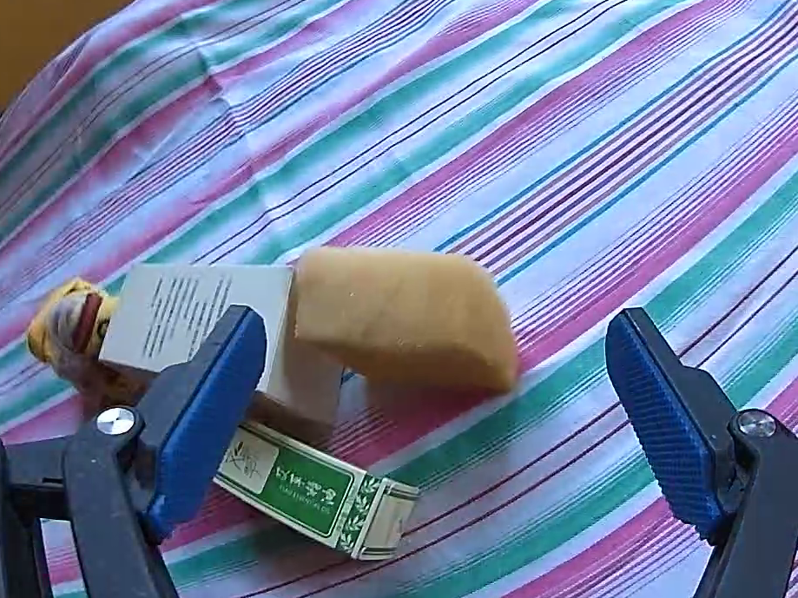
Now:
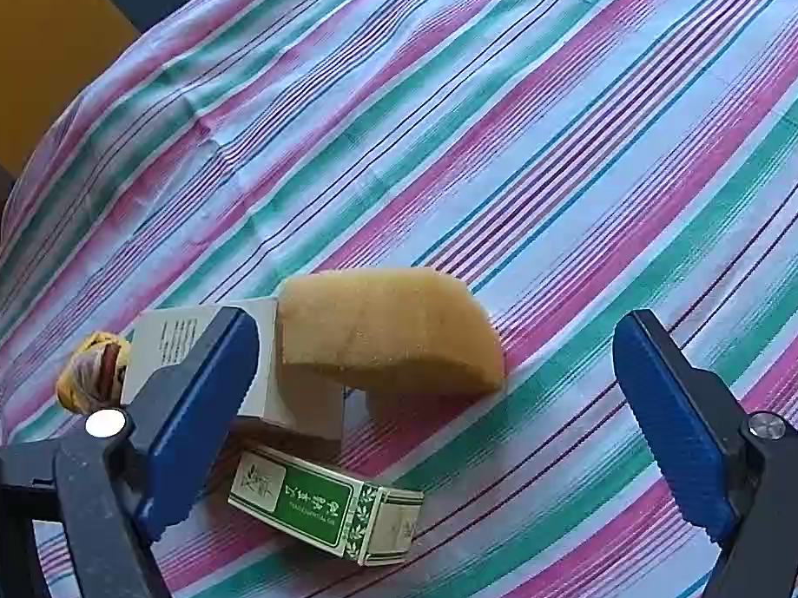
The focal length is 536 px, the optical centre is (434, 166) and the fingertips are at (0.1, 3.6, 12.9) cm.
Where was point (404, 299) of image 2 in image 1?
[439, 285]
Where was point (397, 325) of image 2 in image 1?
[430, 311]
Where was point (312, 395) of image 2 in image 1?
[311, 374]
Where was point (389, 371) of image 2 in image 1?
[411, 358]
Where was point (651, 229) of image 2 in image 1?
[675, 250]
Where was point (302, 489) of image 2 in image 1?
[296, 472]
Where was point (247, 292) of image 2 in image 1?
[245, 258]
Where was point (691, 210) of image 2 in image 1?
[715, 237]
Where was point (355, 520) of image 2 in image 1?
[353, 511]
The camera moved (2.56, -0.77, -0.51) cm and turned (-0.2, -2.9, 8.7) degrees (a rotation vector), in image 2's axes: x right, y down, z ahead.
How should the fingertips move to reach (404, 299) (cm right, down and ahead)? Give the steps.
Same point in image 1: (439, 285)
Lens distortion: small
Corrected for the turn = (439, 285) rotated by (0.2, 2.9, -8.7) degrees = (484, 279)
Shift in x = 484 - 404 = 80 px
Pixels from centre = 484 - 434 = 50 px
Depth = (focal length · move right - pixels from centre · move ahead) / shift = (536 · 2.56 - 50 · (-0.51)) / 80 = (1372.16 - (-25.5)) / 80 = 1397.66 / 80 = 17.5 cm
Right of the camera = (x - centre x) · depth / focal length = (404 - 434) · 17.5 / 536 = -1.0 cm
Down from the camera = (y - centre y) · depth / focal length = (299 - 166) · 17.5 / 536 = 4.3 cm
Offset = (right, down, depth) - fingertips = (-1.0, 4.3, 17.5) - (0.1, 3.6, 12.9) = (-1.1, 0.7, 4.6) cm
Between the fingers? no
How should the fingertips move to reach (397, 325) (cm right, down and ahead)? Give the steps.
Same point in image 1: (430, 311)
Lens distortion: small
Corrected for the turn = (430, 311) rotated by (0.2, 2.9, -8.7) degrees = (479, 306)
Shift in x = 479 - 397 = 82 px
Pixels from centre = 479 - 434 = 45 px
Depth = (focal length · move right - pixels from centre · move ahead) / shift = (536 · 2.56 - 45 · (-0.51)) / 82 = (1372.16 - (-22.95)) / 82 = 1395.11 / 82 = 17.0 cm
Right of the camera ≈ -1.2 cm
Down from the camera ≈ 5.2 cm
Offset = (right, down, depth) - fingertips = (-1.2, 5.2, 17.0) - (0.1, 3.6, 12.9) = (-1.3, 1.6, 4.1) cm
Between the fingers? no
